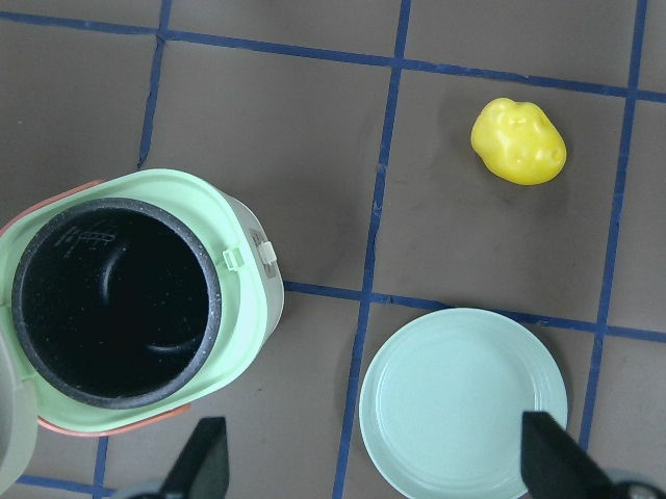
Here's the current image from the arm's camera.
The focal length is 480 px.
[request] What's the depth of the point at (562, 391) in this frame?
A. 471 mm B. 827 mm
[reply] A
[request] What is the true 3D distance from the point at (649, 472) to the point at (562, 391)?
A. 280 mm B. 404 mm C. 134 mm D. 194 mm
[reply] C
[request] Is it the point at (359, 248) or the point at (154, 362) that's closer to the camera?
A. the point at (359, 248) B. the point at (154, 362)
[reply] B
[request] Can you measure the point at (360, 348) to the point at (154, 362)?
A. 107 mm B. 199 mm
[reply] B
[request] For this image, determine the depth of the point at (643, 411).
A. 847 mm B. 161 mm C. 487 mm D. 281 mm
[reply] C
